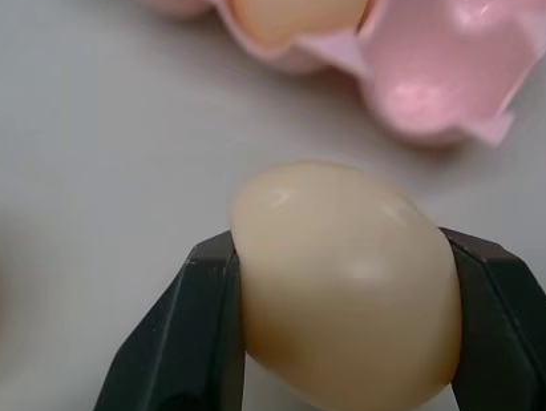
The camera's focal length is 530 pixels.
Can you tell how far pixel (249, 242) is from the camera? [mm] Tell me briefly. The distance from the camera to pixel (249, 242) is 85 millimetres.
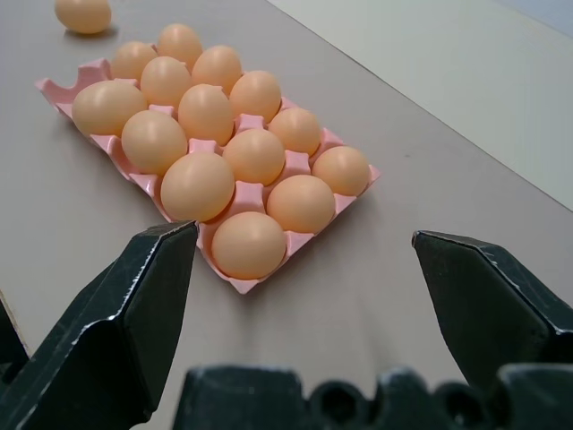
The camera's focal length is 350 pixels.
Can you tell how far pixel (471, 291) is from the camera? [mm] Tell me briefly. The distance from the camera to pixel (471, 291) is 75 millimetres.
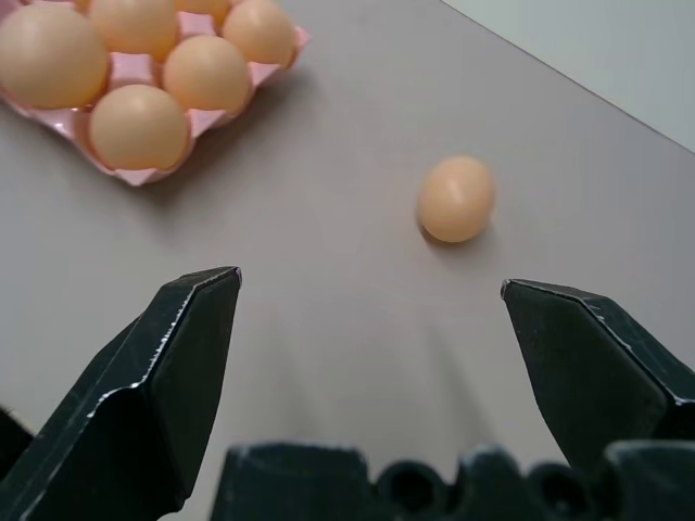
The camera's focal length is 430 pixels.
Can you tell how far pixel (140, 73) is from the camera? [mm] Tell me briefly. The distance from the camera to pixel (140, 73) is 200 millimetres.
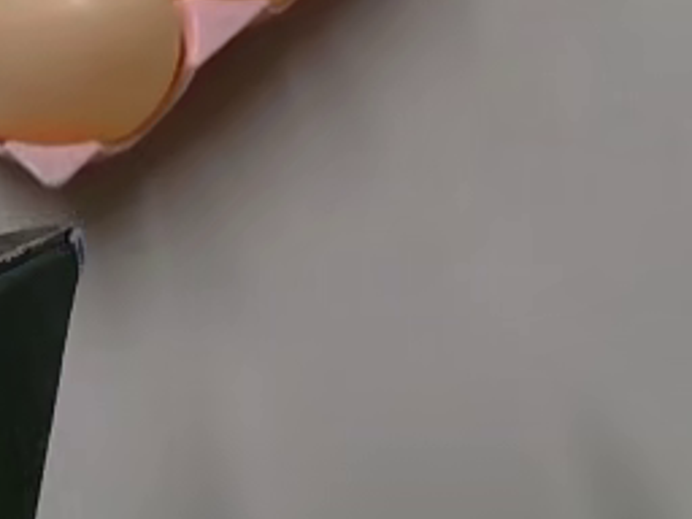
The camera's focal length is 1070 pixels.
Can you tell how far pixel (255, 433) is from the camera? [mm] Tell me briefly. The distance from the camera to pixel (255, 433) is 187 millimetres.
